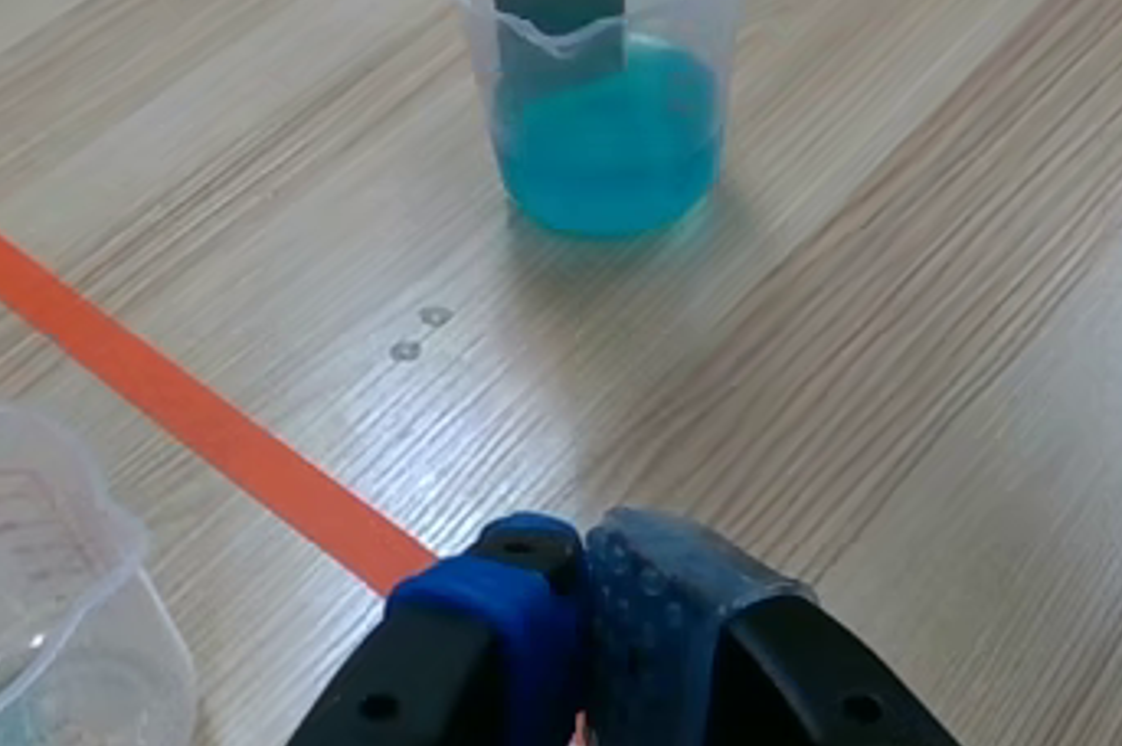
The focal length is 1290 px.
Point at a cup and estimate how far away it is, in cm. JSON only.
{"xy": [606, 112], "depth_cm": 39.0}
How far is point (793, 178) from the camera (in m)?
0.450
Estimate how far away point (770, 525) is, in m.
0.369
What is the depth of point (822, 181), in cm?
44.7
